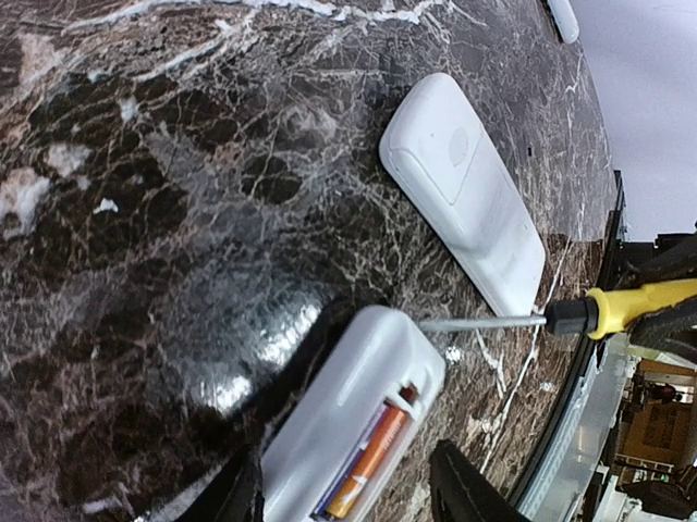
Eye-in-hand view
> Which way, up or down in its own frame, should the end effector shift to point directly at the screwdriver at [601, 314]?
Up.
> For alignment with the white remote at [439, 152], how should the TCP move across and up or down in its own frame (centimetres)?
Right by 3.4cm, up by 7.1cm.
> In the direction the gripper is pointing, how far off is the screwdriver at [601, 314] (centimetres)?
3.2cm.
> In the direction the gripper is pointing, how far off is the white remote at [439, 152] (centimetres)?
7.2cm.
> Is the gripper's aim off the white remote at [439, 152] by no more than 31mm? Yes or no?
No.
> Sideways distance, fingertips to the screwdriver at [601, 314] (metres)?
Right by 0.093m.
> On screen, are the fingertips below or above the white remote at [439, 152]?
Below.
